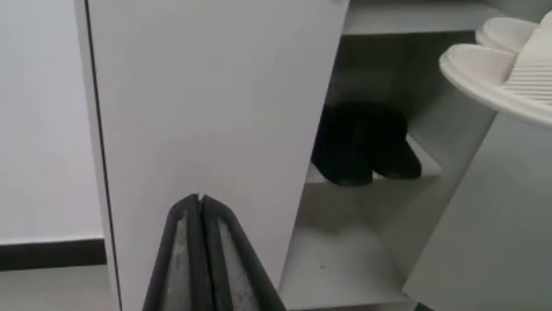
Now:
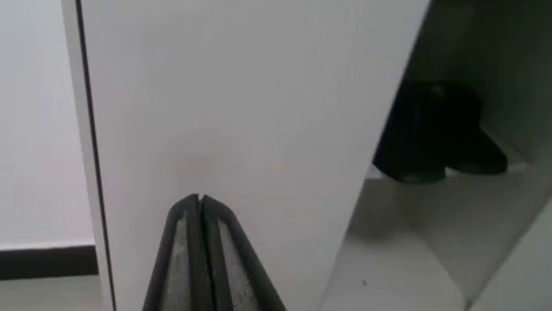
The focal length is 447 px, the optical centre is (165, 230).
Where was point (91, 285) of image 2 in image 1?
[98, 276]
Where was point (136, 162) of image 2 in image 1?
[138, 173]
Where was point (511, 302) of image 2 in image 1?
[431, 278]
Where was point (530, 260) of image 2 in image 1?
[441, 245]
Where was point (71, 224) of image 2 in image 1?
[80, 221]
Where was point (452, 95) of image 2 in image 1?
[385, 116]
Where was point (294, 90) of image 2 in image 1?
[248, 123]
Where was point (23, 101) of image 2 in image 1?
[44, 120]
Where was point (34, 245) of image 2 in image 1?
[49, 238]
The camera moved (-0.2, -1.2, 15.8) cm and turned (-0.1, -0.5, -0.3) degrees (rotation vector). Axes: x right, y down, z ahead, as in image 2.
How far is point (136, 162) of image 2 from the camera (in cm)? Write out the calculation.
Match in image 1: (138, 173)
Lens distortion: small
Without the rotation = (138, 173) rotated by (0.1, 0.5, 0.3) degrees = (142, 172)
Shift in y = 172 - 162 = 10 px
Pixels from centre = 172 - 230 = -58 px
Depth = (focal length * move down - pixels from centre * move ahead) / shift = (447 * (-1.2) - (-58) * 15.8) / 10 = (-536.4 - (-916.4)) / 10 = 380 / 10 = 38.0 cm
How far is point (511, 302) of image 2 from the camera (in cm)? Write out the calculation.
Match in image 1: (431, 278)
Lens distortion: small
Without the rotation = (431, 278) rotated by (0.1, 0.5, 0.3) degrees = (436, 279)
Shift in x = 436 - 511 = -75 px
Pixels from centre = 436 - 165 = 271 px
Depth = (focal length * move right - pixels from centre * move ahead) / shift = (447 * (-0.2) - 271 * 15.8) / (-75) = (-89.4 - 4281.8) / (-75) = -4371.2 / (-75) = 58.3 cm
